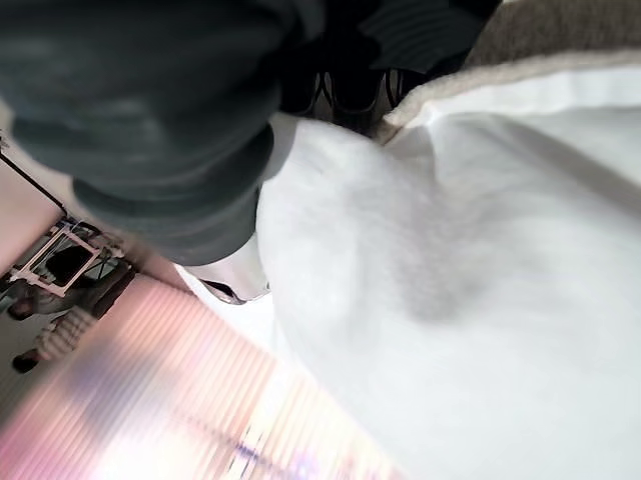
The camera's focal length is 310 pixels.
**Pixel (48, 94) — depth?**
9 centimetres

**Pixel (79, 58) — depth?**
8 centimetres

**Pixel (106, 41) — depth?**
8 centimetres

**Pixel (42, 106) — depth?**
10 centimetres

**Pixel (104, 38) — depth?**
8 centimetres

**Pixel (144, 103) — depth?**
10 centimetres

